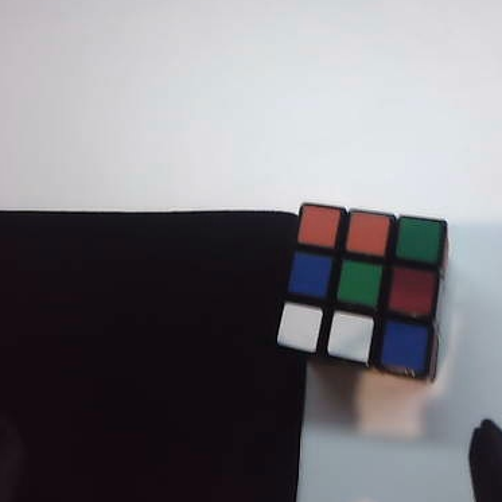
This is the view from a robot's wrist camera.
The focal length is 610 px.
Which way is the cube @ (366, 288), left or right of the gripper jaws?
Right.
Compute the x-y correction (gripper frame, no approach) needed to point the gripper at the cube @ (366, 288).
Right by 0.029 m and down by 0.064 m.
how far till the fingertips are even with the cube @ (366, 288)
0.116 m.
